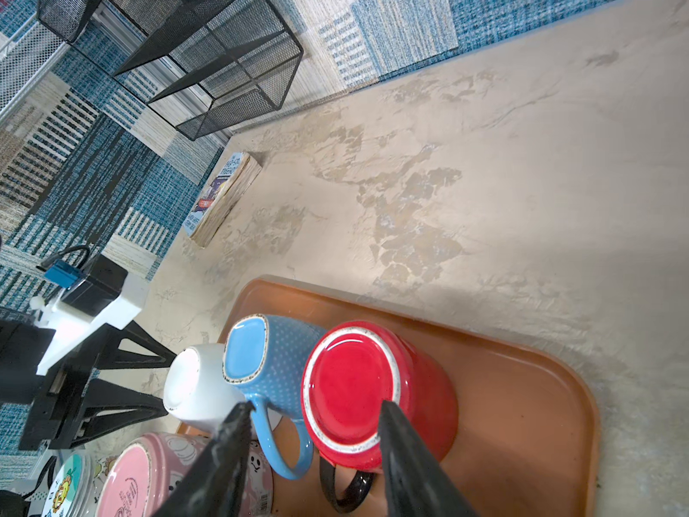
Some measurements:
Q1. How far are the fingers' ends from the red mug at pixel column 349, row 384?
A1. About 9.8 centimeters

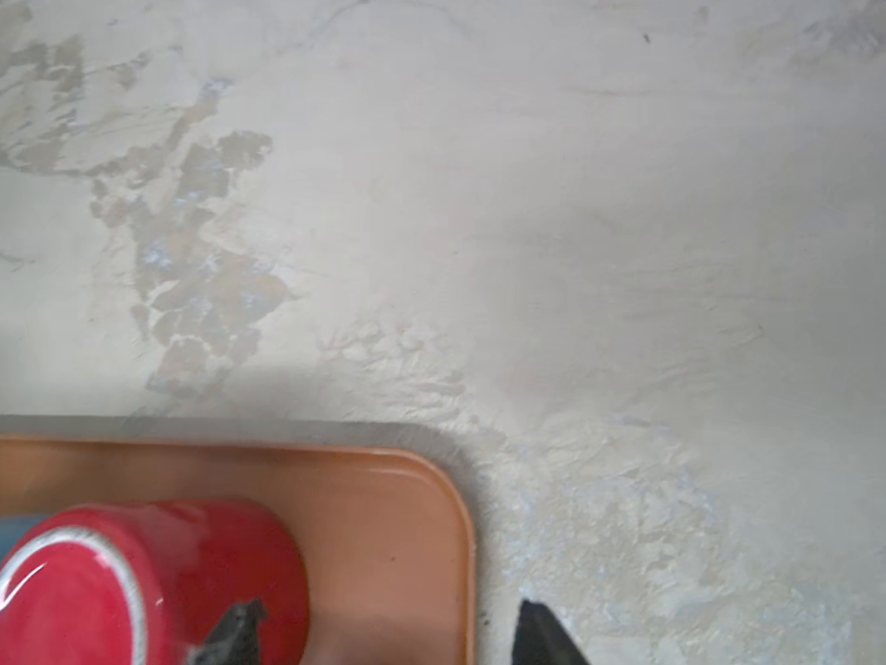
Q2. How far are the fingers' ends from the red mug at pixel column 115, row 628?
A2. About 11.6 centimeters

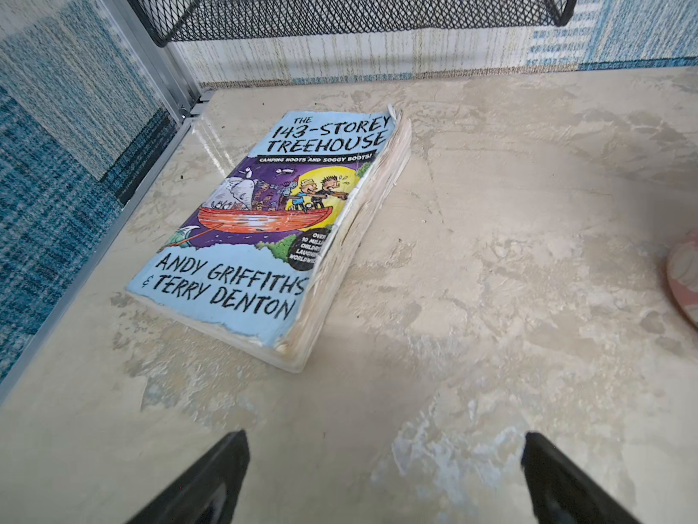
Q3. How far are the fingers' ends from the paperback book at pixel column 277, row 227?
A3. About 13.8 centimeters

